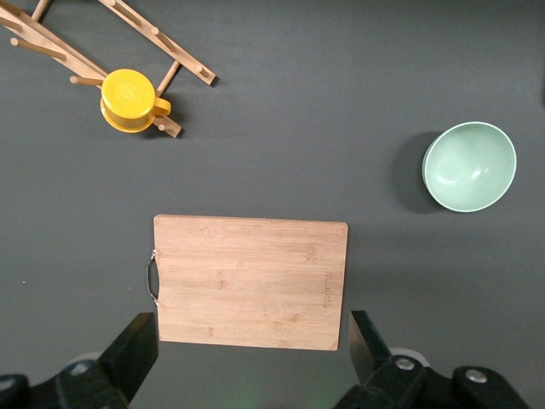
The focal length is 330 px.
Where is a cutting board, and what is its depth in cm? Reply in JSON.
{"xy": [244, 281], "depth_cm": 57.9}
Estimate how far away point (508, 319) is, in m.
0.586
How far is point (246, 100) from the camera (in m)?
0.533
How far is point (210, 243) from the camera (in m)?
0.568
